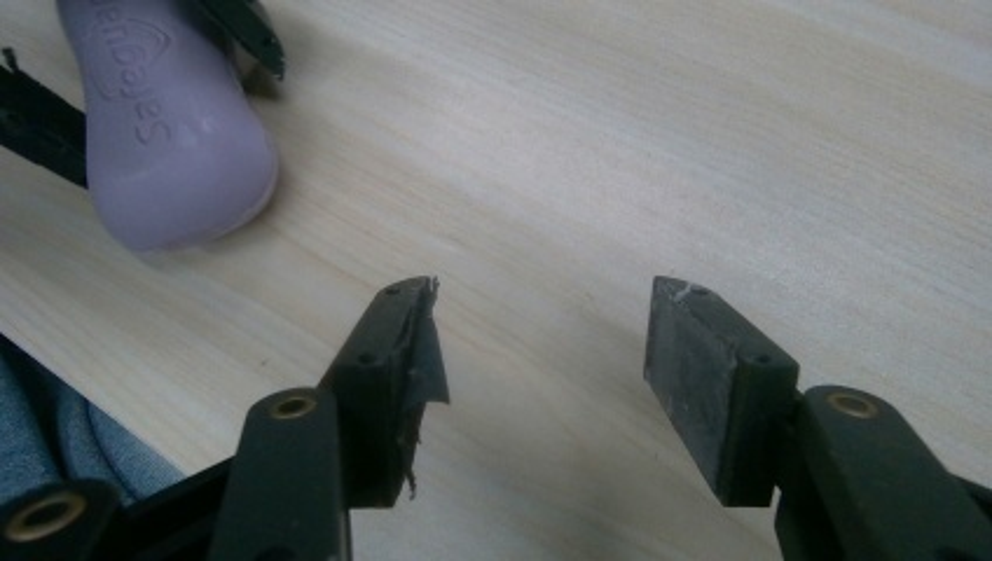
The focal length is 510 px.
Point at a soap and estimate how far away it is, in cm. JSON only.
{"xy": [164, 129], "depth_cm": 12.4}
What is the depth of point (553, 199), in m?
0.139
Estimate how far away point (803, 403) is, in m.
0.069
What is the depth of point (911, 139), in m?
0.127
